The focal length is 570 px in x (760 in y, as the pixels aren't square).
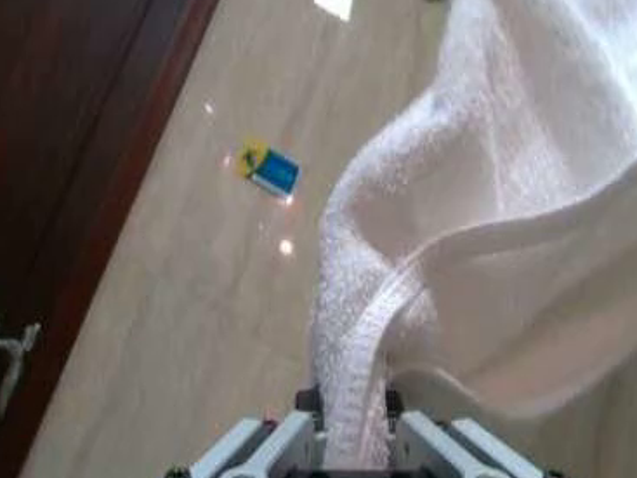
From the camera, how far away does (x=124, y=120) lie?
4.060ft

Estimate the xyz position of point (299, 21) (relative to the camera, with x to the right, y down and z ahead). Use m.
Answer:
(-0.042, -0.351, 1.202)

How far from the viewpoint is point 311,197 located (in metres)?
1.130

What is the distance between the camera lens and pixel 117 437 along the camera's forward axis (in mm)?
1015

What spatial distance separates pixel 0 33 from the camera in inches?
49.81

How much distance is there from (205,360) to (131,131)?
442mm

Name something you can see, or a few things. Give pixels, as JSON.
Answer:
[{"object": "towel", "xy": [591, 108]}]

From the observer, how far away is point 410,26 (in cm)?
121.3

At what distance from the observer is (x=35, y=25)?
127.3cm

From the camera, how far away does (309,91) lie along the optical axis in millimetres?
1174

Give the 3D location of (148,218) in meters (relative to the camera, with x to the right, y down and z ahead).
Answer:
(-0.334, -0.032, 1.102)

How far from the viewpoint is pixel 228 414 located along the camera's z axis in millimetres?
1035

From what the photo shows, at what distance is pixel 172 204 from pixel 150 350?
21.7 centimetres

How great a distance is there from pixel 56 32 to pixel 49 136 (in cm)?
19.2

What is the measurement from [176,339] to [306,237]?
0.945ft
